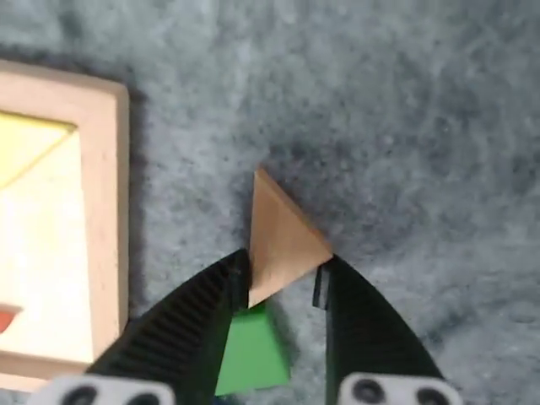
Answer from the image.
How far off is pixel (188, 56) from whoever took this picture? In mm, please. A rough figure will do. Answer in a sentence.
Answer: It's roughly 95 mm from the lens.
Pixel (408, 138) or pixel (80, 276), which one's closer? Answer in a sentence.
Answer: That's pixel (408, 138).
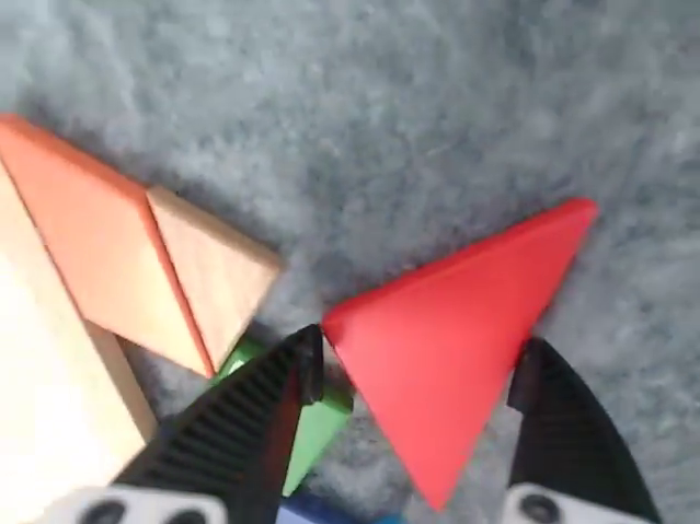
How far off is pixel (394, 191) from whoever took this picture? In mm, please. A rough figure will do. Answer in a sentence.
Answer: It's roughly 116 mm from the lens.
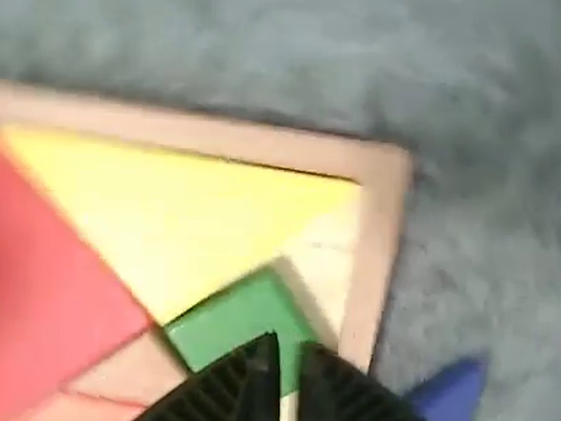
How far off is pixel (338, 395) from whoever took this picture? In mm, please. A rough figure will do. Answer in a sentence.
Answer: It's roughly 107 mm from the lens.
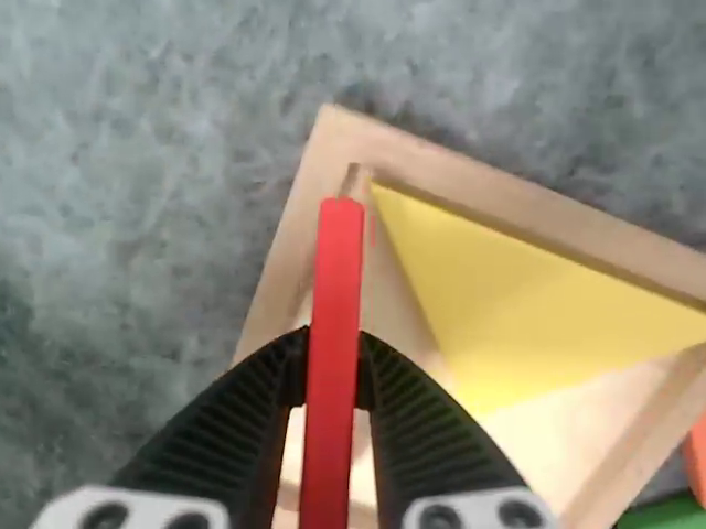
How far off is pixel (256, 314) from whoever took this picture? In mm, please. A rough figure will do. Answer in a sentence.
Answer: It's roughly 131 mm from the lens.
